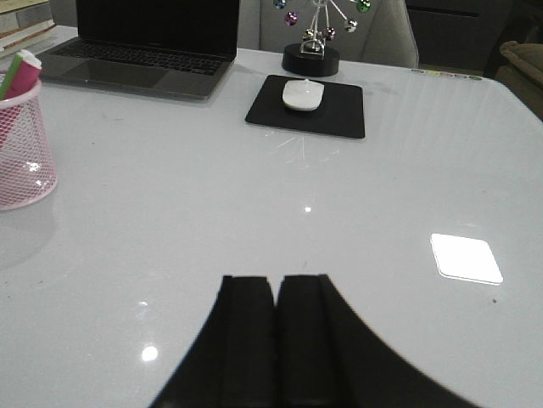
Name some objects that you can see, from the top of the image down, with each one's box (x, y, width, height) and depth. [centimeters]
- black laptop: [38, 0, 201, 99], 77.8 cm
- gray chair: [260, 0, 158, 68], 92.2 cm
- metal ornament tree: [274, 0, 97, 76], 74.9 cm
- book: [0, 19, 55, 33], 71.9 cm
- book: [0, 26, 53, 32], 76.5 cm
- pink marker: [5, 49, 37, 50], 35.8 cm
- black mouse pad: [245, 75, 120, 64], 61.9 cm
- white computer mouse: [283, 79, 42, 32], 61.1 cm
- pink mesh pen holder: [0, 81, 58, 129], 37.6 cm
- white square paper: [431, 234, 72, 51], 37.4 cm

